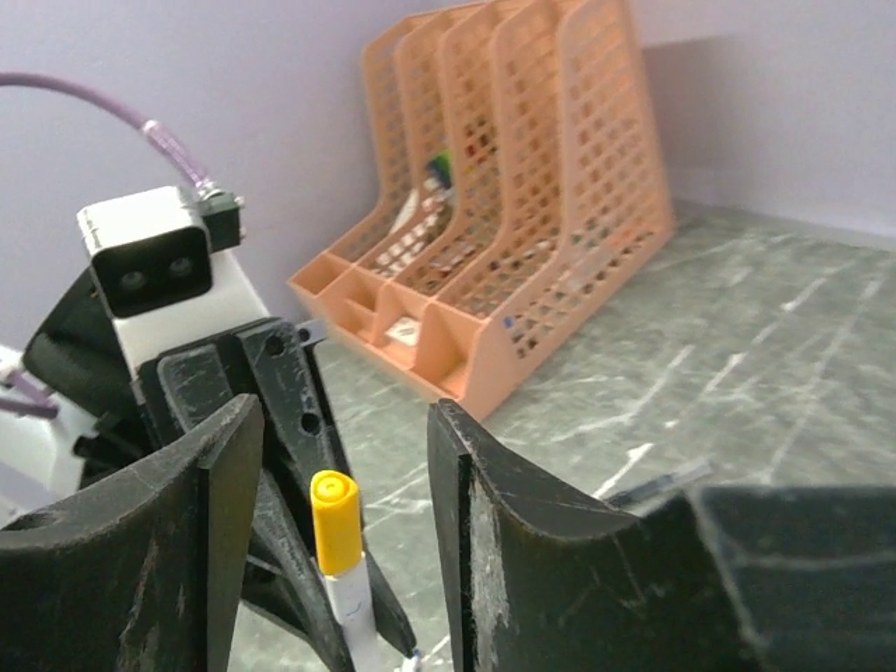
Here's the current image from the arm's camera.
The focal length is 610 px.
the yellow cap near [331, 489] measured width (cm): 1
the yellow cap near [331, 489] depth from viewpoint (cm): 15
